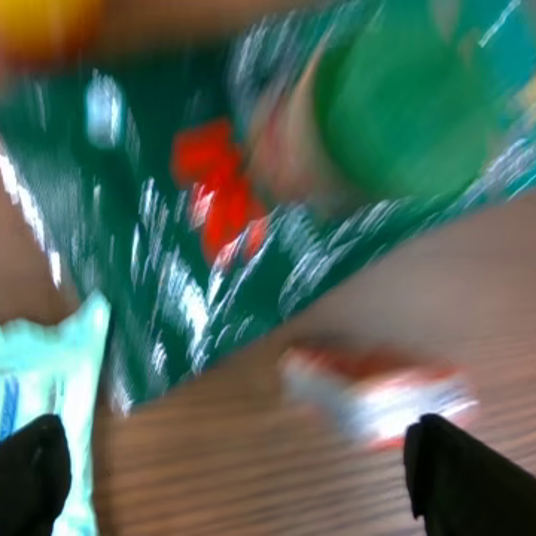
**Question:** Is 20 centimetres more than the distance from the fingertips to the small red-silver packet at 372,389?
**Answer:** yes

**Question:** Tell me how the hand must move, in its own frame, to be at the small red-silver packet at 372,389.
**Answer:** right by 5.0 centimetres, down by 5.1 centimetres and forward by 7.5 centimetres

